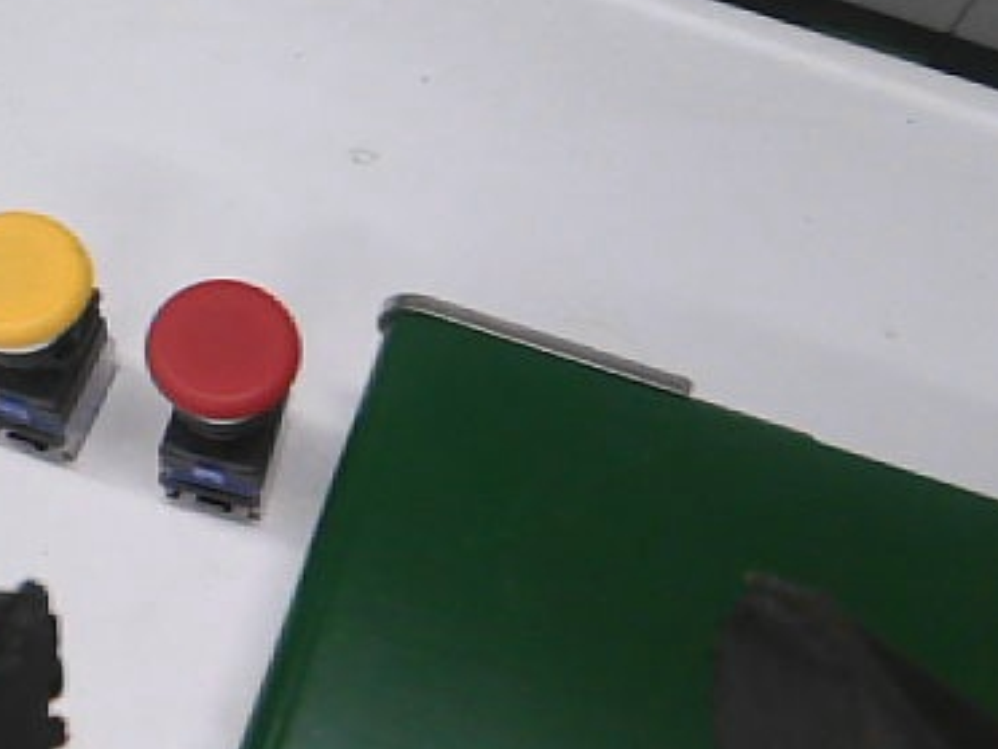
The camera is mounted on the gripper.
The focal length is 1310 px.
The real-world width of the red button seen at <221, 342> is close to 1.5 inches.
A string stretched from the red button seen at <221, 342> to the yellow button seen at <12, 280> would measure 2.1 inches.
The distance between the lens and the yellow button seen at <12, 280> is 12.8 inches.
The distance between the lens and the red button seen at <221, 342> is 12.8 inches.
